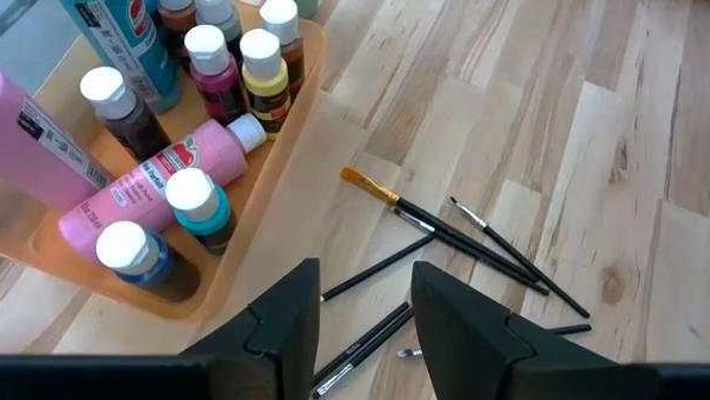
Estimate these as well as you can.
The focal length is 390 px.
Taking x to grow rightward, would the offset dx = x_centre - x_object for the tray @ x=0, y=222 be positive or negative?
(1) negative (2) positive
2
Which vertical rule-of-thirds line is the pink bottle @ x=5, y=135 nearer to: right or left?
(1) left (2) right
1
